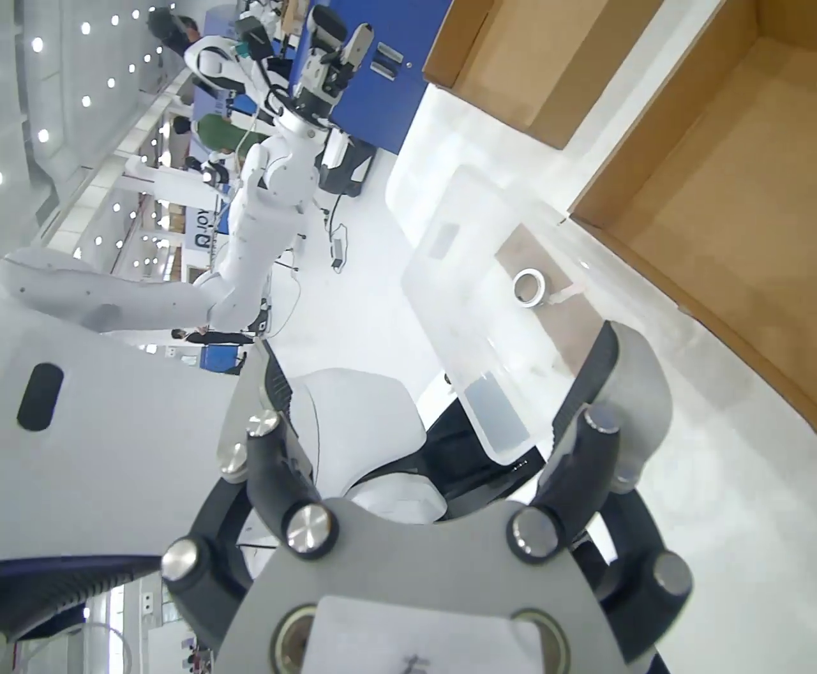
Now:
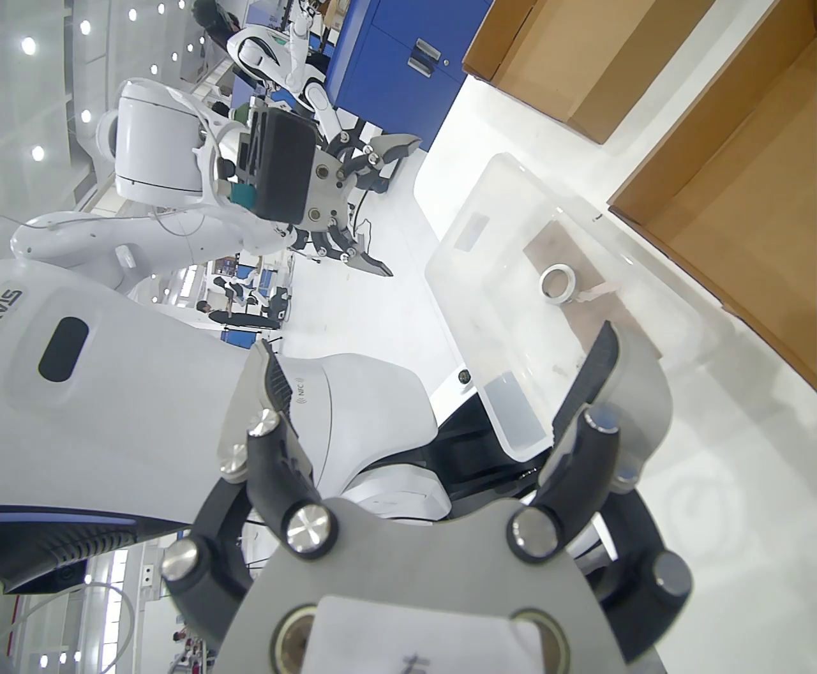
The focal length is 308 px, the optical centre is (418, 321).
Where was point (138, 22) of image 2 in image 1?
[92, 36]
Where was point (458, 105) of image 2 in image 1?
[422, 112]
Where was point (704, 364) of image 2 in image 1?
[669, 359]
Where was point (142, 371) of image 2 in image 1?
[122, 410]
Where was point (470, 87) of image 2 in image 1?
[432, 95]
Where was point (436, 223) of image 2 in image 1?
[409, 231]
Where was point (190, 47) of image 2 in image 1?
[147, 58]
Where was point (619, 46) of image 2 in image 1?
[571, 55]
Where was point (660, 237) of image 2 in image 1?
[621, 239]
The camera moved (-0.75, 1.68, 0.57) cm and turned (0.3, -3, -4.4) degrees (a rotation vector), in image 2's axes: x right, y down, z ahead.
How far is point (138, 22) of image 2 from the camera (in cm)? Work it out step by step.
Match in image 1: (92, 36)
Lens distortion: too large to triangulate
Depth ≈ 370.1 cm
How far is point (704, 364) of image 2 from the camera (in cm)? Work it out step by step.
Match in image 1: (669, 359)
Lens distortion: small
Without the rotation = (669, 359) rotated by (-0.3, 3, 4.4) degrees = (693, 383)
Shift in y = 383 - 364 = 19 px
Pixels from centre = 383 - 321 = 62 px
Depth = (focal length × move down - pixels from centre × move ahead) / shift = (308 × 1.68 - 62 × 0.57) / 19 = (517.44 - 35.34) / 19 = 482.1 / 19 = 25.4 cm
